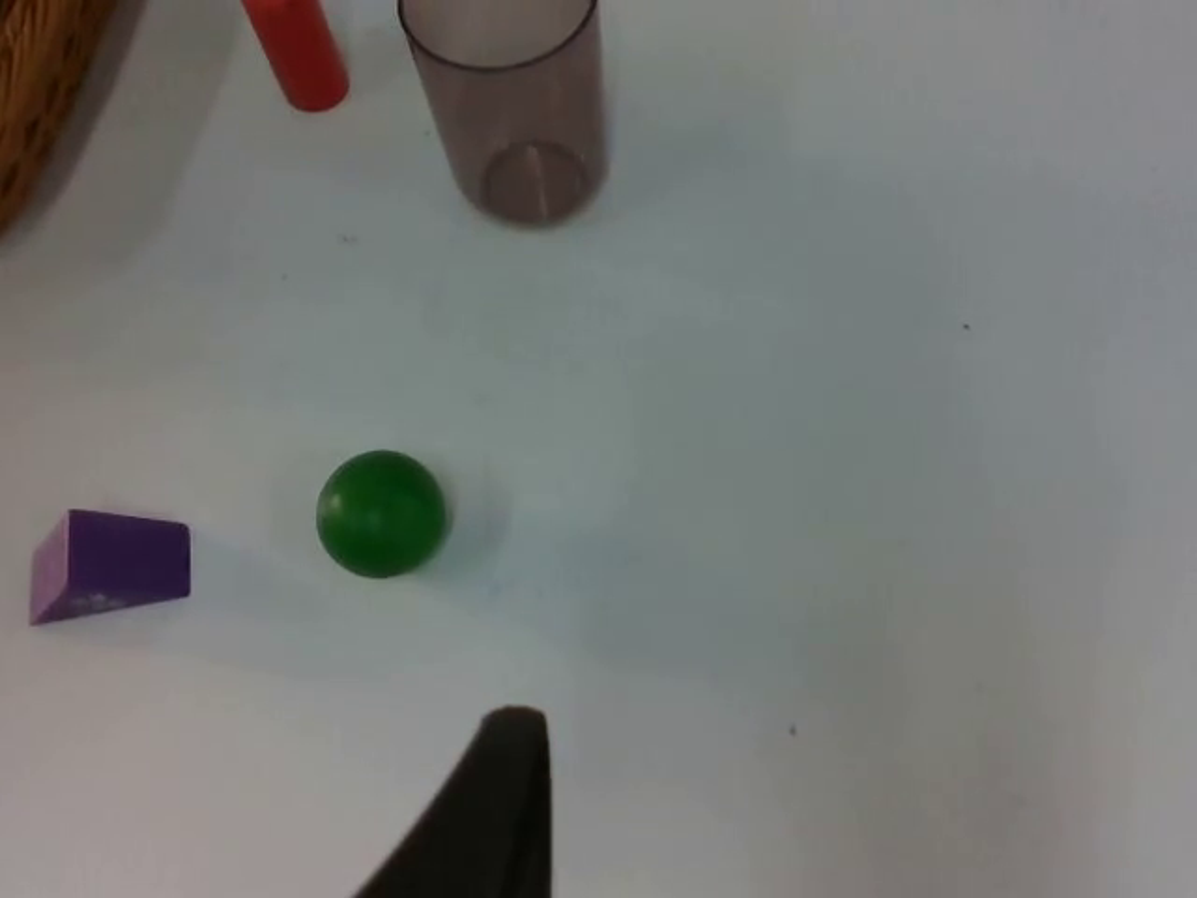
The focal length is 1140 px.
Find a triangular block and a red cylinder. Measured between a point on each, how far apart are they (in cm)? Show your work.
Triangular block: pixel (111, 567), depth ≈ 39.5 cm
Red cylinder: pixel (296, 53), depth ≈ 47.5 cm
Gap across the image ≈ 21.1 cm
Depth gap = 47.5 - 39.5 = 8.0 cm
Distance = √(gap across the image² + depth gap²) = √(21.1² + 8.0²) = 22.6 cm
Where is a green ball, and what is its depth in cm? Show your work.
Location: (384, 515)
Edges: (318, 535), (442, 494)
Apparent size = √((442 - 318)² + (535 - 494)²) = 131 px
Actual size ≈ 4.4 cm
Distance from the camera = focal length · actual size / apparent size = 1140 · 4.4 / 131 = 38.3 cm
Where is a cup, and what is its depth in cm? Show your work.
Location: (509, 103)
Edges: (432, 113), (605, 113)
Apparent size = 605 - 432 = 173 px
Actual size ≈ 6.6 cm
Distance from the camera = focal length · actual size / apparent size = 1140 · 6.6 / 173 = 43.5 cm
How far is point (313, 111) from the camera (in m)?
0.506
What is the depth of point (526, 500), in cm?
42.2
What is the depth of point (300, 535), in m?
0.422
